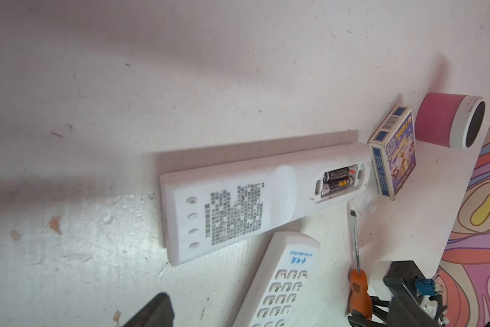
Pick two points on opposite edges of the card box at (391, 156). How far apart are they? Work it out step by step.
Actual span ≈ 9.9 cm
Edges: (390, 111), (393, 199)
Span in pixels = sqrt((393 - 390)^2 + (199 - 111)^2) = 88 px
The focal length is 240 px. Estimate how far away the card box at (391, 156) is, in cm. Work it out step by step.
Distance = focal length * actual span / span in pixels = 240 * 9.9 / 88 = 27.0 cm
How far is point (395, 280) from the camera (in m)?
0.250
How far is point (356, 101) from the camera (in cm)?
22.0
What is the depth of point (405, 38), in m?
0.241
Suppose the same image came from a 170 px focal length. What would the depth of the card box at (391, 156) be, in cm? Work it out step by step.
Distance = focal length * actual span / span in pixels = 170 * 9.9 / 88 = 19.1 cm
